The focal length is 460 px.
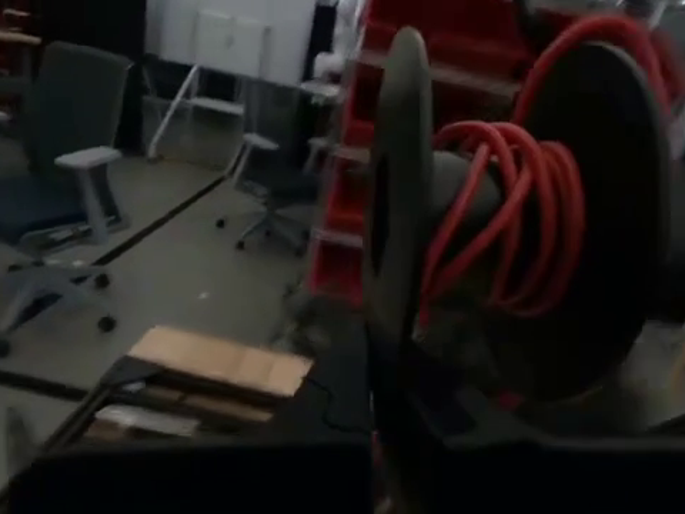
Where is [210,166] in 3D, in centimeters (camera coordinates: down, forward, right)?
(-91.7, 465.3, -134.1)

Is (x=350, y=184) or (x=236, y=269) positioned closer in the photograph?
(x=350, y=184)

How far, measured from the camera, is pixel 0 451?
1279mm

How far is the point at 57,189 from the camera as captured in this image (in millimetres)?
1780

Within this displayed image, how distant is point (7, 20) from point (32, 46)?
401 mm

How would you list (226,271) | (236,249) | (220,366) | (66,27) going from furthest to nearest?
1. (66,27)
2. (236,249)
3. (226,271)
4. (220,366)

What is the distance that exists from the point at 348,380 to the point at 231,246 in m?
2.97

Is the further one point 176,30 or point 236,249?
point 176,30

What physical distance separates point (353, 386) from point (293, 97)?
3412mm

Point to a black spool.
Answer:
[624,214]

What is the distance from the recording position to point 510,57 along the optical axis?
62.21 inches

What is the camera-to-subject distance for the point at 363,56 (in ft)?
5.32

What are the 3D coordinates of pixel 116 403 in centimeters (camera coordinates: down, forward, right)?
(17.0, 52.6, -26.3)

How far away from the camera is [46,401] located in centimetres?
148.1

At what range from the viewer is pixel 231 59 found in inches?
169.18

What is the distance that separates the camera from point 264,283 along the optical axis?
2571mm

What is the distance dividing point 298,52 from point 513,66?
3024mm

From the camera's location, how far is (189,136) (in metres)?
4.71
